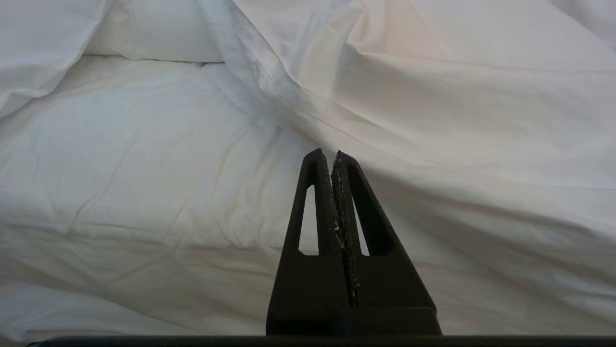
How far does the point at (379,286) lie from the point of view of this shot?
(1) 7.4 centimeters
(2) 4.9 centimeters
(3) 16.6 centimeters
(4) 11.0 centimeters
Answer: 1
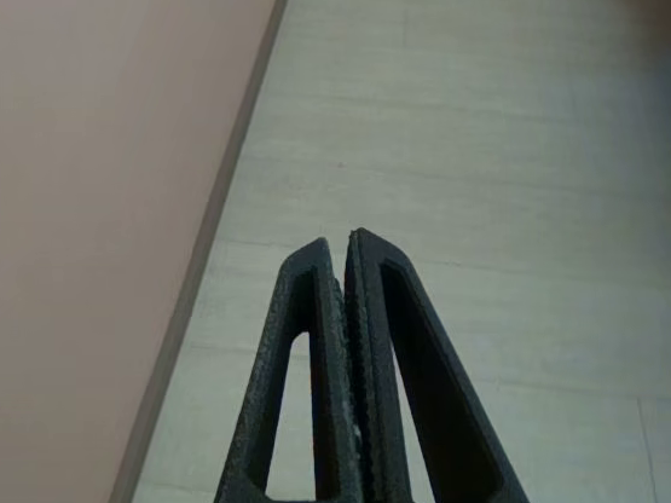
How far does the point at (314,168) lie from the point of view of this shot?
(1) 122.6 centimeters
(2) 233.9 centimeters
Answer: 1
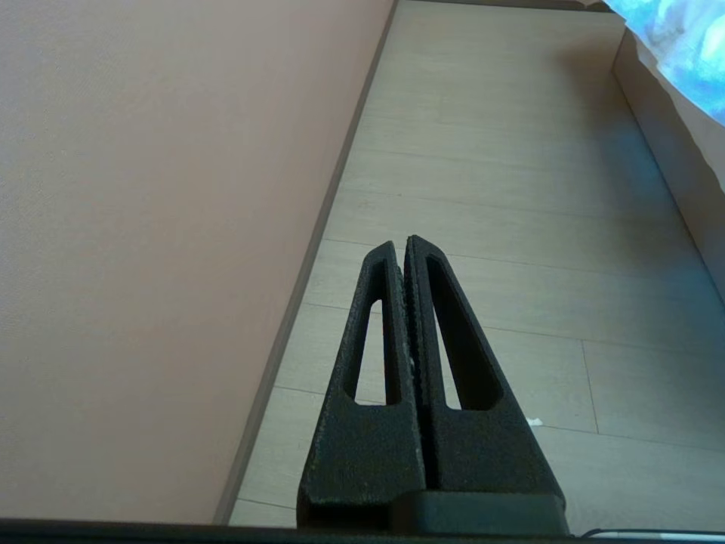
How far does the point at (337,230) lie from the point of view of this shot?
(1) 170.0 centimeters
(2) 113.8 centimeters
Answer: 2
